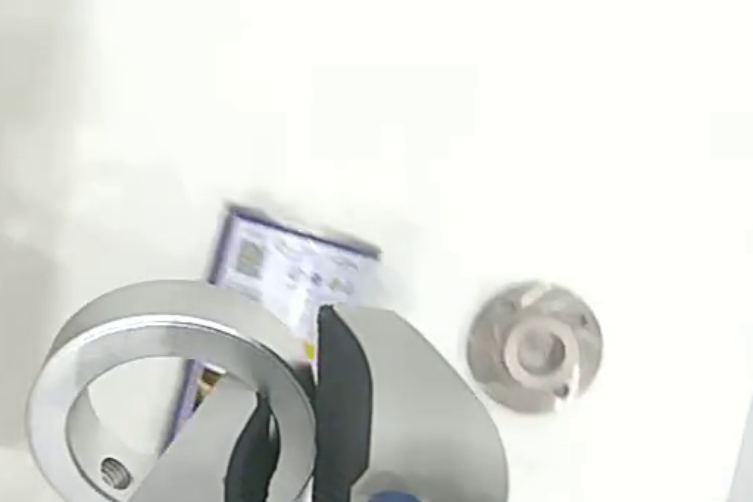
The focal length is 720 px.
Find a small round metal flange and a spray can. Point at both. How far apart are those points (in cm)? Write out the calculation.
Small round metal flange: at (534, 346), depth ~ 31.2 cm
Spray can: at (293, 267), depth ~ 26.0 cm
Offset in the image plane ~ 10.7 cm
Depth offset = 31.2 - 26.0 = 5.2 cm
Distance = sqrt(offset in the image plane**2 + depth offset**2) = sqrt(10.7**2 + 5.2**2) = 11.9 cm
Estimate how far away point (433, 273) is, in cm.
31.7
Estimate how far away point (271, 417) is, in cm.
11.7
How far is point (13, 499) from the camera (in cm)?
35.4
